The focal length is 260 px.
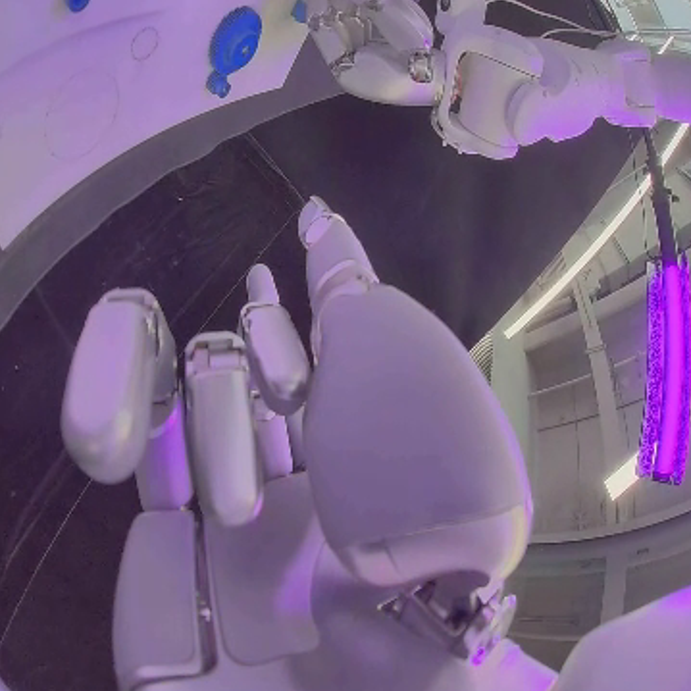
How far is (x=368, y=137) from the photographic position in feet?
2.71

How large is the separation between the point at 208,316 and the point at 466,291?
3.639ft

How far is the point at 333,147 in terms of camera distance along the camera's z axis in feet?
2.75

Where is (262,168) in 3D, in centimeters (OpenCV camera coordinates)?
(-28.6, -48.6, 78.1)

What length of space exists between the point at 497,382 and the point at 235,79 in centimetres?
242.9

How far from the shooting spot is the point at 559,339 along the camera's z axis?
245.6 cm

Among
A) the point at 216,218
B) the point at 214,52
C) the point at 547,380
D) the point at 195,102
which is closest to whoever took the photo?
the point at 214,52

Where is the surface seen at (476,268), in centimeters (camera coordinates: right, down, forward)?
(61.1, -27.6, 109.7)

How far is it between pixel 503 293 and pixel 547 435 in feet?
6.93

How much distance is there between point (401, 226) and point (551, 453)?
8.769ft

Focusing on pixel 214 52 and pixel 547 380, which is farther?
pixel 547 380

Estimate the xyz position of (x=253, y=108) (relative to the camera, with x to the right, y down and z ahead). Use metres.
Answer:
(-0.141, -0.288, 0.314)

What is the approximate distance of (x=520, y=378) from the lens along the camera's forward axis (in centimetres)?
240.4

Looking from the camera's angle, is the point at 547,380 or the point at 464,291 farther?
the point at 547,380

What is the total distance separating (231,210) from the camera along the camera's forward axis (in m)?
0.74

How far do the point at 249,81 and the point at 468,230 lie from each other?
3.306ft

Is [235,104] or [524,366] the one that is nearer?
[235,104]

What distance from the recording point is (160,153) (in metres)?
0.21

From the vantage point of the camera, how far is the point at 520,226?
956 mm

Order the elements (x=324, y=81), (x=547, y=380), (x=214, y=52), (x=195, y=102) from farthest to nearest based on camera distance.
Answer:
1. (x=547, y=380)
2. (x=324, y=81)
3. (x=195, y=102)
4. (x=214, y=52)

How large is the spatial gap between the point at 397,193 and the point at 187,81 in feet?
2.96

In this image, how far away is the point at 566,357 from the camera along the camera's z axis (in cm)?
230.2

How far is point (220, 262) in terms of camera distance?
743 millimetres
